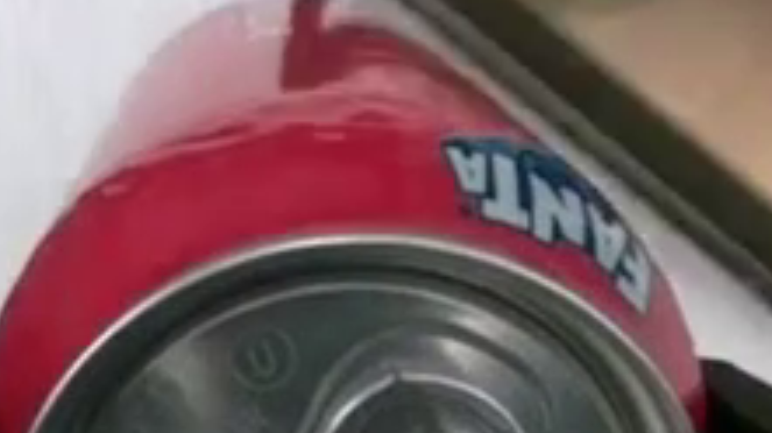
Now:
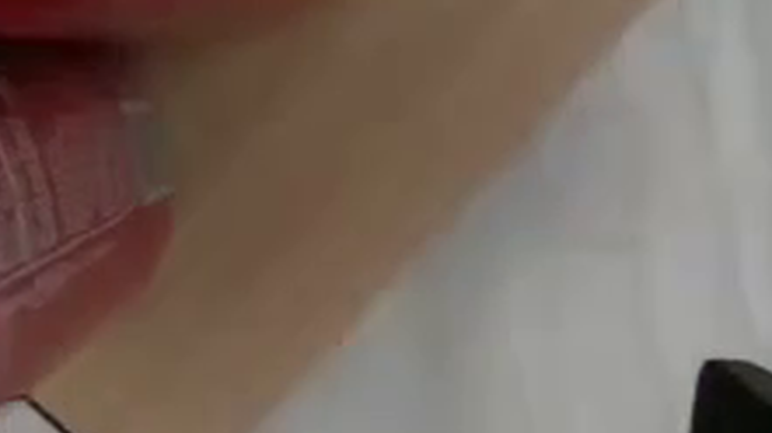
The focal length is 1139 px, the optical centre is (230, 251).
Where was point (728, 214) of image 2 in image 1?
out of view
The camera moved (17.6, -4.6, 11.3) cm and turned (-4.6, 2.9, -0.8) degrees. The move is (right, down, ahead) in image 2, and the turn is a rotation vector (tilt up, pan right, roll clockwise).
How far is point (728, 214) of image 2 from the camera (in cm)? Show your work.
Same point in image 1: out of view, so can't triangulate
Depth by eye ~ 24.4 cm
